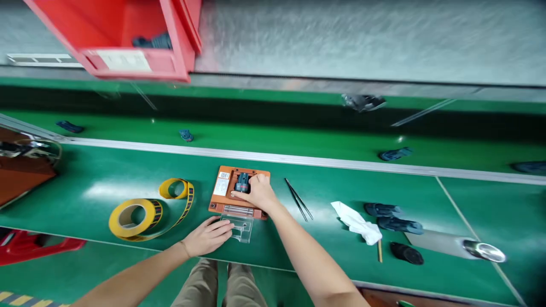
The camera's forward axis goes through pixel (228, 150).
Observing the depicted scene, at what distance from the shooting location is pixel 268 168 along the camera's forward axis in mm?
498

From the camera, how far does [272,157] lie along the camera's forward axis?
512 millimetres

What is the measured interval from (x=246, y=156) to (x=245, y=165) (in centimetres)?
4.8

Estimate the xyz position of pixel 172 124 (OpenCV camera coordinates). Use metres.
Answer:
(-0.492, -0.303, 1.189)

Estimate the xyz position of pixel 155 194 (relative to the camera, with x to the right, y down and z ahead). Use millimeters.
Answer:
(-263, 211, 488)

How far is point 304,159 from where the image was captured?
0.493m

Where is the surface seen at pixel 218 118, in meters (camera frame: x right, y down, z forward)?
(-0.085, -0.372, 1.179)

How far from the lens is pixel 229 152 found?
1.769 feet

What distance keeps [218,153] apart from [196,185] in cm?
17.3

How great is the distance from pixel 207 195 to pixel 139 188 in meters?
0.256

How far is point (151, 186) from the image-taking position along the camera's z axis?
19.80 inches

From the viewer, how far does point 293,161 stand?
1.610 ft

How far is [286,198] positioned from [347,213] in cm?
18.6

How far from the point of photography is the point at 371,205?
42.1 centimetres

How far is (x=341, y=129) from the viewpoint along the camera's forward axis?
3.699ft

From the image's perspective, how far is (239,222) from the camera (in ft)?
1.293

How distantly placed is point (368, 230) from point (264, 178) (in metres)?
0.361

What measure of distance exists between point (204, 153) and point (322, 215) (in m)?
0.489
